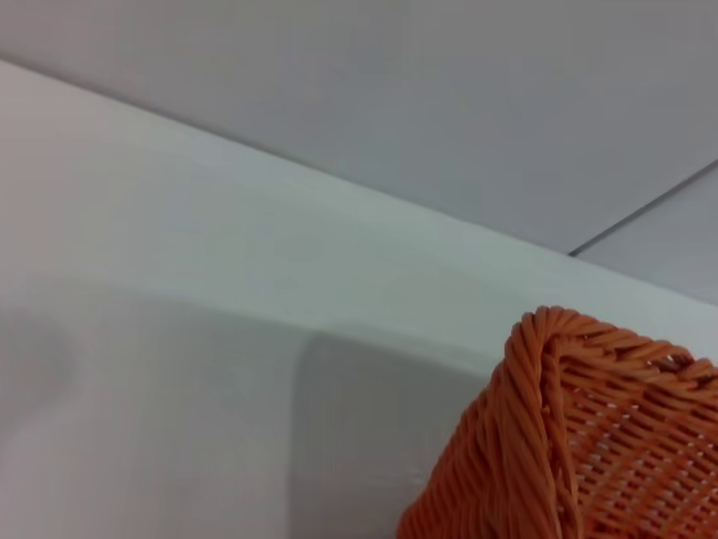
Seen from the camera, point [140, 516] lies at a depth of 10 inches.
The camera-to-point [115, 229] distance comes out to 12 inches.
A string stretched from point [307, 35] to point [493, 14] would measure 3 inches.
